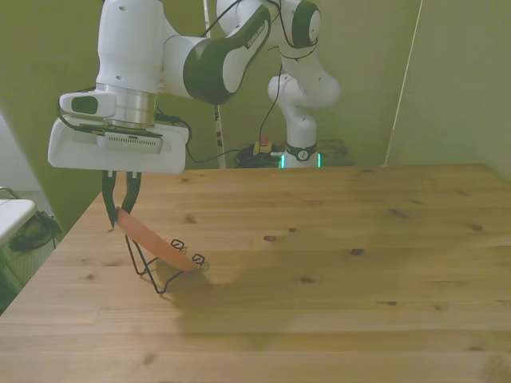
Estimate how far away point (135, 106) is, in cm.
44.2
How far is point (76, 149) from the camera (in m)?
0.444
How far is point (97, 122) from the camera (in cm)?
43.7
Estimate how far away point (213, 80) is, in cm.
45.5
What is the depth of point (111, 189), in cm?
49.2
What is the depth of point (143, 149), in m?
0.491
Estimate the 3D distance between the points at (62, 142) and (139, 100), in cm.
12.0
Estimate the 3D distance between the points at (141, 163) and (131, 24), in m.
0.196
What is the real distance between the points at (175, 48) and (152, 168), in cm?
18.9
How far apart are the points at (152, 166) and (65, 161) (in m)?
0.121
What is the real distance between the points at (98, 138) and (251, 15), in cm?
32.7
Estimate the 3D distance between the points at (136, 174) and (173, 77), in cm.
16.4
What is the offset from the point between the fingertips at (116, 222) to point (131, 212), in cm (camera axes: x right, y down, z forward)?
2.6, -1.6, -0.4
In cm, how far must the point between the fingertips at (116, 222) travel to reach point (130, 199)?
4.8
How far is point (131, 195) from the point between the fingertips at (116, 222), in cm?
5.6
